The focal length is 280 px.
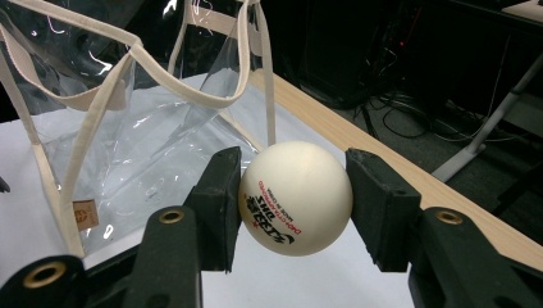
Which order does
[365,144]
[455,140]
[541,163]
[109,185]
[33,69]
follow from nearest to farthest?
1. [33,69]
2. [109,185]
3. [365,144]
4. [541,163]
5. [455,140]

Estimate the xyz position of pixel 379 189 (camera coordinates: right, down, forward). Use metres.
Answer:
(0.029, 0.010, 0.075)

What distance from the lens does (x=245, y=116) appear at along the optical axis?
0.46 meters

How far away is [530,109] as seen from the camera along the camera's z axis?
118.0cm

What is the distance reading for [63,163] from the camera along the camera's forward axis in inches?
13.79

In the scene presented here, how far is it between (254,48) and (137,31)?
0.18m

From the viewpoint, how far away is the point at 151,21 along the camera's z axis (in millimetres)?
375

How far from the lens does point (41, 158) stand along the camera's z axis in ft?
1.15

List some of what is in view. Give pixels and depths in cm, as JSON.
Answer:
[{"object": "bag", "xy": [133, 128], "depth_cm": 41.6}, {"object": "white ping-pong ball", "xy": [295, 198], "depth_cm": 8.2}]

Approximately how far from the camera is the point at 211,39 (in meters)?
0.43

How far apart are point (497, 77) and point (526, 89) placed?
234 mm

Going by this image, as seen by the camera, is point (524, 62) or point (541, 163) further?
point (524, 62)

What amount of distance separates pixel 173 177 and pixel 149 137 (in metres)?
0.09

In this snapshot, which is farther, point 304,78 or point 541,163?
point 304,78

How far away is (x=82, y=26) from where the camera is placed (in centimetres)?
24.3

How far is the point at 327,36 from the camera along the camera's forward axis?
1488 mm

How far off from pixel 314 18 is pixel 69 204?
58.56 inches

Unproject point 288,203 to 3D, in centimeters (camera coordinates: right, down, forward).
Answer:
(0.5, 1.5, 8.2)
